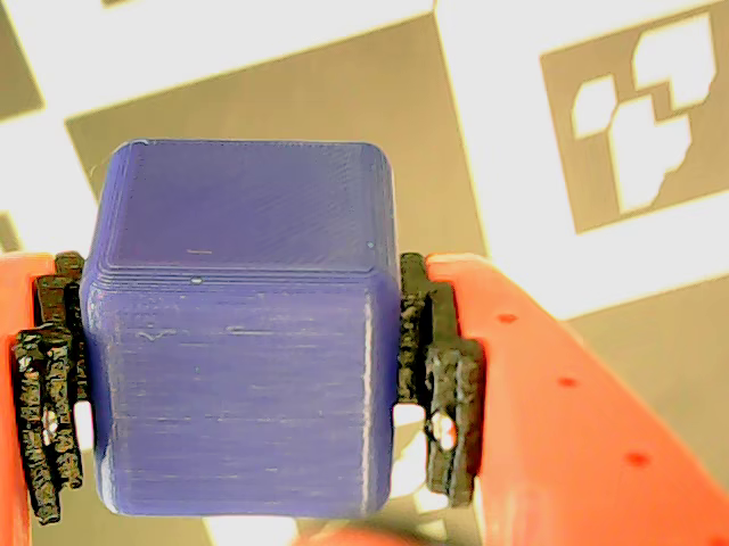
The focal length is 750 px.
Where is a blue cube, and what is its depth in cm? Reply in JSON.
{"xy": [242, 283], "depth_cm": 10.6}
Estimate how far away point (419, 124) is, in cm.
26.6
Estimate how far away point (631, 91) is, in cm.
26.9
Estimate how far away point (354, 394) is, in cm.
11.3
